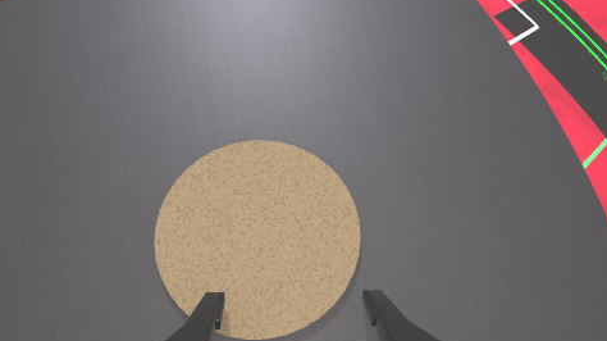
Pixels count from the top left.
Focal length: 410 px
1. can u tell if the coaster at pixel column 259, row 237 is left or right of gripper
left
2. what's the in-plane offset to the spot at pixel column 226, row 203 from the tool tip's line
Report lengths in millimetres.
left 32 millimeters, up 31 millimeters
3. Can you tell me how I should move the hand, sideways, vertically and forward or back, to get to the spot at pixel column 360, row 285? Report lengths in millimetres.
right 31 millimeters, up 1 millimeter, forward 6 millimeters
4. how far till the fingertips are even with the coaster
Report lengths in millimetres.
roughly 22 millimeters
